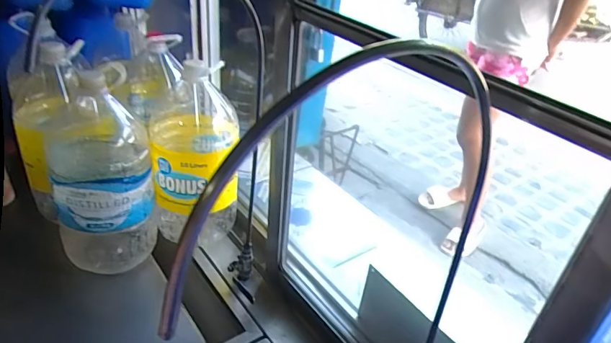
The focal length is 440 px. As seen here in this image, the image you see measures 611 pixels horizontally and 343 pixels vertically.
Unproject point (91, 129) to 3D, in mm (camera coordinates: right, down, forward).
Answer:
(-456, -90, 939)

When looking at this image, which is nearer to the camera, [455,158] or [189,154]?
[189,154]

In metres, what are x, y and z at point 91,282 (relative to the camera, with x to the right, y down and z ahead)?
(-0.490, 0.254, 1.009)

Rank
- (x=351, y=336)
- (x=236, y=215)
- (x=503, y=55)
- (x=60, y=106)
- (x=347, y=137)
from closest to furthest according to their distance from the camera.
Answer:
(x=351, y=336) → (x=60, y=106) → (x=236, y=215) → (x=503, y=55) → (x=347, y=137)

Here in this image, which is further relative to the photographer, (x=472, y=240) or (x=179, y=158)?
(x=472, y=240)

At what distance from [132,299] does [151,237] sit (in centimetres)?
14.0

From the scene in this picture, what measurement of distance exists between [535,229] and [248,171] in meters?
1.518

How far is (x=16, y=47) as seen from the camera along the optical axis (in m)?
1.138

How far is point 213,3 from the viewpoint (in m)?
1.263

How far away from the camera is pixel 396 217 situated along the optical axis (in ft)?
7.241

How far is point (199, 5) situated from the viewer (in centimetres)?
125.4

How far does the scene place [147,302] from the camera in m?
0.973

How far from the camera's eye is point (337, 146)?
8.588 ft

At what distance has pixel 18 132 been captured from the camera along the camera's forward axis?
94.5 centimetres

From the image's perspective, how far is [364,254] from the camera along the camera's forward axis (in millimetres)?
1164

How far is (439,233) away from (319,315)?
4.218 ft

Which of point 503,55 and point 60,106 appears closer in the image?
point 60,106

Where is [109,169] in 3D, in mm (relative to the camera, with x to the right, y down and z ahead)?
(-376, -3, 848)

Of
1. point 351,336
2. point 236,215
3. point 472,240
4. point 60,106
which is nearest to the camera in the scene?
point 351,336

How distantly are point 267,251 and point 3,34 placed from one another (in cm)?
87.4

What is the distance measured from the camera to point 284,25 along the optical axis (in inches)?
28.32

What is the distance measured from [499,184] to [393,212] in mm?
694

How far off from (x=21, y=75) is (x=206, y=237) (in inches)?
25.64
